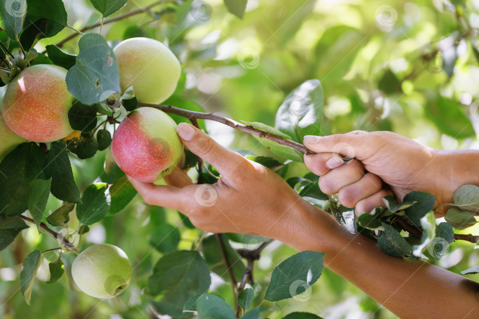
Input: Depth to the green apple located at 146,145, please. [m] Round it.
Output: Roughly 0.48 meters from the viewpoint.
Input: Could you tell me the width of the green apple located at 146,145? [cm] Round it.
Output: roughly 6 centimeters
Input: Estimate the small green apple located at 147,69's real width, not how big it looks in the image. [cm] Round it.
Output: Approximately 7 centimeters.
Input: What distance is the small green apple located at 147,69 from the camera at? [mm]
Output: Somewhere near 508 millimeters.
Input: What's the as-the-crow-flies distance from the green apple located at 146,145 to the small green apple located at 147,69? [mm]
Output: Best guess: 75 millimeters.
